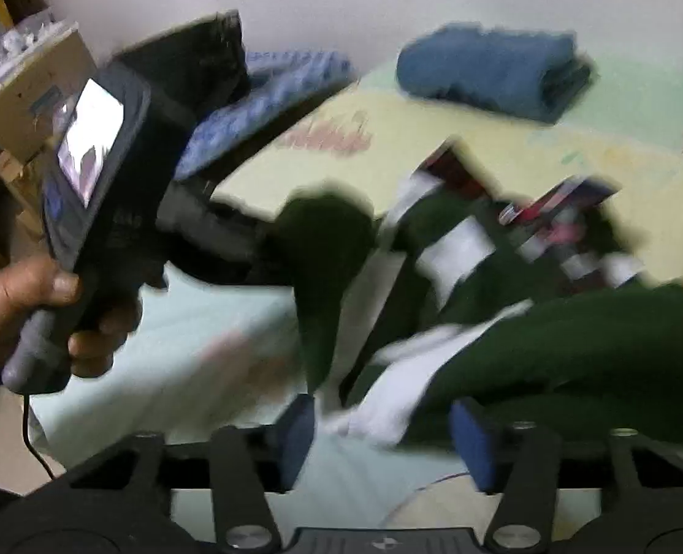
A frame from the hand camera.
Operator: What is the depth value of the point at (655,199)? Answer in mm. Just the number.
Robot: 338
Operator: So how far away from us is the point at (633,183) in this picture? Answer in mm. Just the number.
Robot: 357
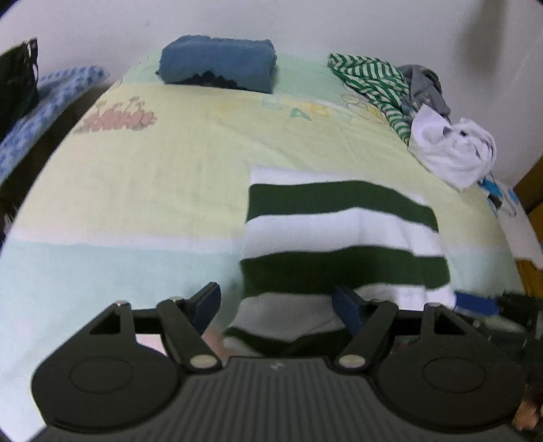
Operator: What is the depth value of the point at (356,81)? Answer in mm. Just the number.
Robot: 474
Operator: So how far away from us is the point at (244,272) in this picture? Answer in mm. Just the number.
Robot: 157
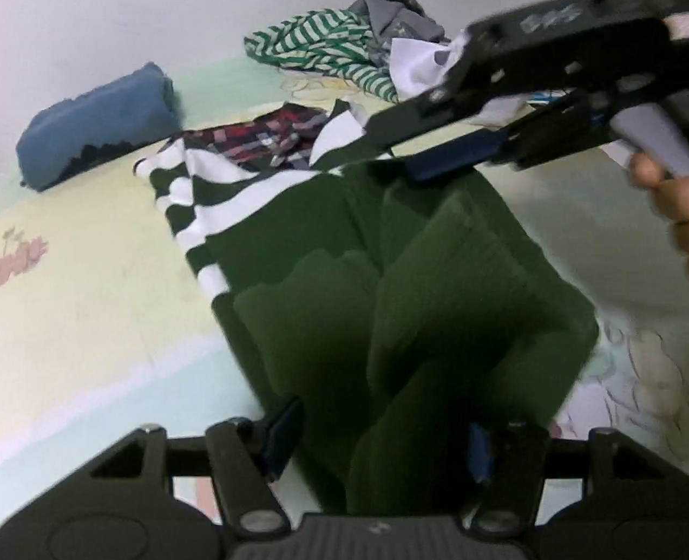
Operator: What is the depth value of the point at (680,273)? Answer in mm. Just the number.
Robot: 276
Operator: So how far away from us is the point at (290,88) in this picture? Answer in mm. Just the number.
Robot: 497
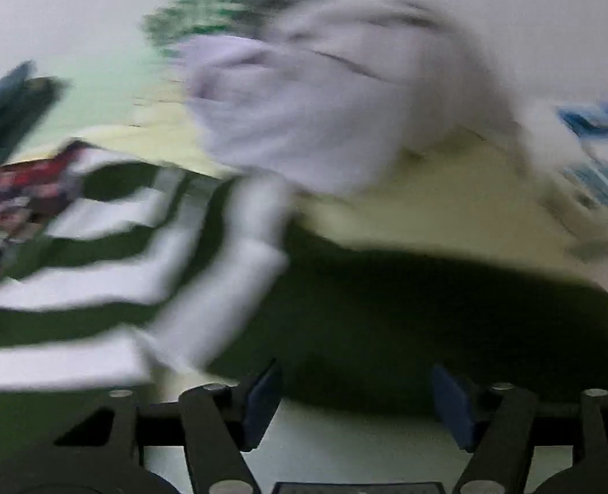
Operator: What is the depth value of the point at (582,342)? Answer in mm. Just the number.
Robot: 157
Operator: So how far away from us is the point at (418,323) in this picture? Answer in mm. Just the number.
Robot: 173
